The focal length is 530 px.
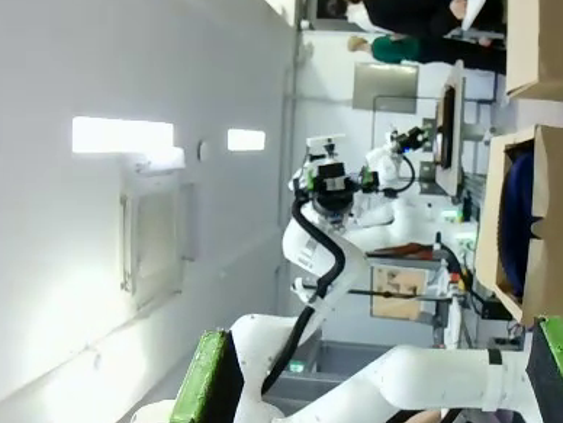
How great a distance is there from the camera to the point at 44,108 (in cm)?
202.0

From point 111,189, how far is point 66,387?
3.193ft

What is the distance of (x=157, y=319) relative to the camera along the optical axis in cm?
304.4

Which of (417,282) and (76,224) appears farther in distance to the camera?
(417,282)

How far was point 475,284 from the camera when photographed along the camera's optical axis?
91.61 inches

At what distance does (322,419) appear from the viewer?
34.89 inches

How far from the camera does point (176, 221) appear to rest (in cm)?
328.0

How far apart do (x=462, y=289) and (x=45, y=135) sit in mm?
1982

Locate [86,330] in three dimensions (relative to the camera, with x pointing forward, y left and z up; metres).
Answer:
(2.363, 0.934, -0.558)

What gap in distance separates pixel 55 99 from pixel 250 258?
281.2 cm

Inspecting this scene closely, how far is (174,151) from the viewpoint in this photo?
3.212 metres

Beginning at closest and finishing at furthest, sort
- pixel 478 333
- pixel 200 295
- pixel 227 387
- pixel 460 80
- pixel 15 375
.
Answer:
pixel 227 387 < pixel 15 375 < pixel 460 80 < pixel 478 333 < pixel 200 295

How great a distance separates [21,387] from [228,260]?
7.867ft

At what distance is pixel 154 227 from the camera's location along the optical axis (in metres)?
3.012

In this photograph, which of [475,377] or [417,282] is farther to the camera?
[417,282]

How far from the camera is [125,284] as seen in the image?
270.4 centimetres

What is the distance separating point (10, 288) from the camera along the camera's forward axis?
1862 millimetres

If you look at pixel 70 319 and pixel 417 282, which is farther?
pixel 417 282

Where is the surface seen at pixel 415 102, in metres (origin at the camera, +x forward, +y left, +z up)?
(5.077, -1.322, 1.088)

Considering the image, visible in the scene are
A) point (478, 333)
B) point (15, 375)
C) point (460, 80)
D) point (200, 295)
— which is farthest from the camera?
point (200, 295)

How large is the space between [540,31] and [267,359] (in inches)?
30.22

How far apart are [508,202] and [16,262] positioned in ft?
6.005

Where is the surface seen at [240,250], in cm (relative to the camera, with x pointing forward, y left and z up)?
(445.1, 35.2, -32.9)
